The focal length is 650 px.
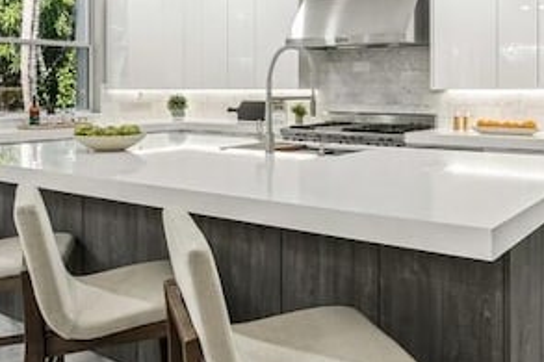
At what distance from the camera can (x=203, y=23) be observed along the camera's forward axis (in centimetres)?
647

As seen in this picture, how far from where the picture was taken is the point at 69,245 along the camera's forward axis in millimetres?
2649

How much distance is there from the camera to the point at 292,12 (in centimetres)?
573

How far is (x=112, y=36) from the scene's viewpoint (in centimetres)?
630

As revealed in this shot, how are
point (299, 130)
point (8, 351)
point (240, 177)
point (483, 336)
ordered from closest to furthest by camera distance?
point (483, 336), point (240, 177), point (8, 351), point (299, 130)

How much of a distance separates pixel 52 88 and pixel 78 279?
14.7ft

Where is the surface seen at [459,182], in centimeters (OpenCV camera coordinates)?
(58, 0, 197)

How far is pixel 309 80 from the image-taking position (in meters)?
5.85

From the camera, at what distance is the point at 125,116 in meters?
6.61

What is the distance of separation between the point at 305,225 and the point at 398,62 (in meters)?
3.95

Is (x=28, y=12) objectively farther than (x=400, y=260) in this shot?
Yes

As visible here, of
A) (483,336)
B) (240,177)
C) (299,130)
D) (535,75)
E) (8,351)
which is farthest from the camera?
(299,130)

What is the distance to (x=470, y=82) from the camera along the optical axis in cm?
459

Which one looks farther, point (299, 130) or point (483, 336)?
point (299, 130)

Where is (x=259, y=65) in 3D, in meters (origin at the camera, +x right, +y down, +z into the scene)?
(-0.12, -1.08, 6.00)

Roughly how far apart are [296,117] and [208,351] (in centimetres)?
474

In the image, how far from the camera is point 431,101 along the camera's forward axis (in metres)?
5.19

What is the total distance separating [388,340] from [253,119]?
14.7 ft

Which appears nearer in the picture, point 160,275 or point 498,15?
point 160,275

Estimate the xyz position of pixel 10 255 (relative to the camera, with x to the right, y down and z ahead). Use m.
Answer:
(-0.94, 0.25, 2.48)

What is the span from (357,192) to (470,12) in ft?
10.5

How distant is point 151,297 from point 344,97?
4012 mm

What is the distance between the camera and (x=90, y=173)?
7.63 feet
